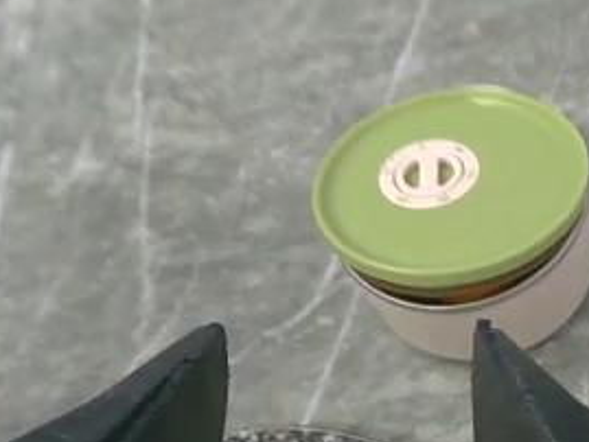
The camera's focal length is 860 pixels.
Prompt: Is the lid too wide relative to a 17 centimetres gripper opening? Return JSON.
Response: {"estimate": false}

Prompt: The camera is staying still. Which way should the lid move so it's centred from side to side in the photo? Return JSON.
Response: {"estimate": "left"}

